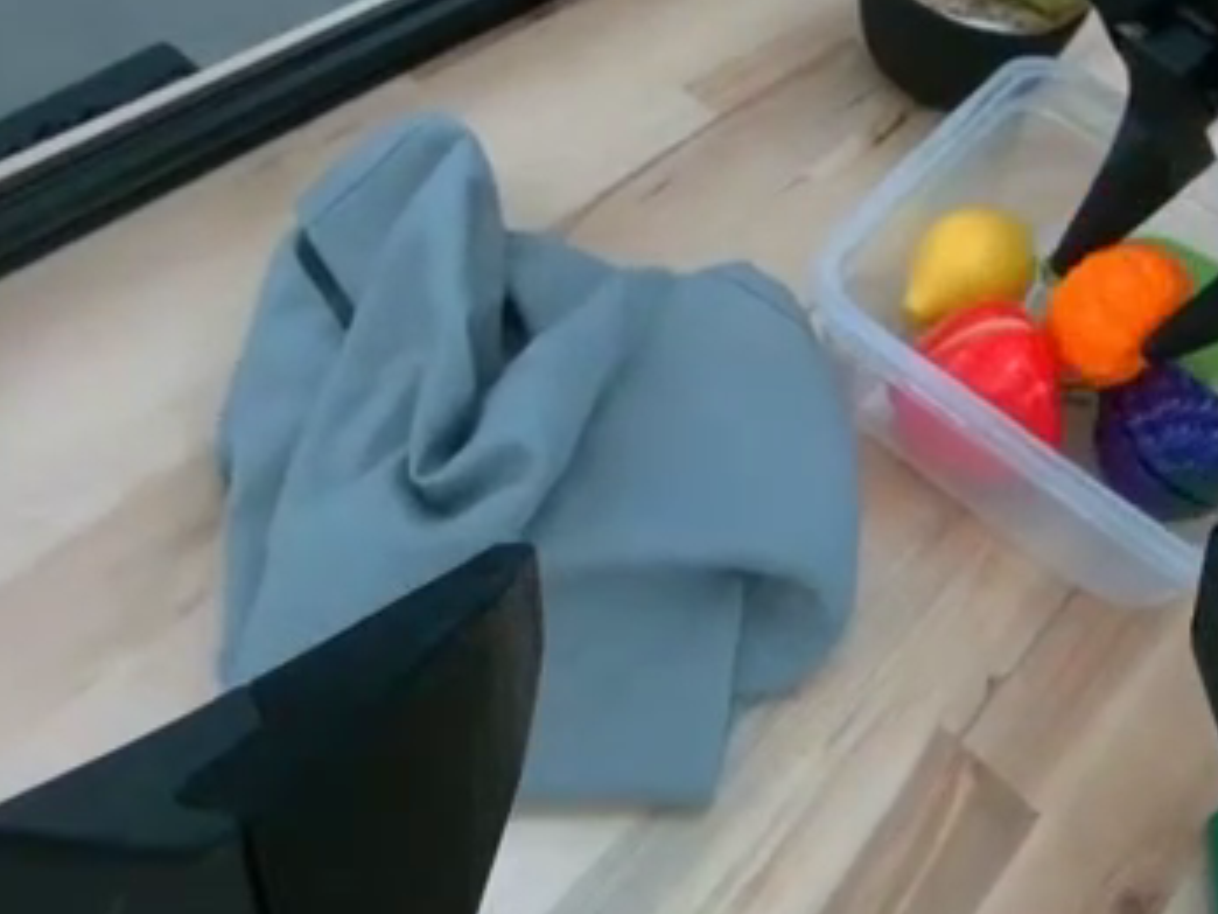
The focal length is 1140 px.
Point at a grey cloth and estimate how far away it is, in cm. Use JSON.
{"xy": [519, 499], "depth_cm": 28.8}
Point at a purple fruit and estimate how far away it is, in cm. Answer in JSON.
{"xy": [1174, 442], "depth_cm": 36.9}
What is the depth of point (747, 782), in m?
0.329
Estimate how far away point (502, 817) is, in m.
0.096
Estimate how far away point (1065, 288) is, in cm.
38.6
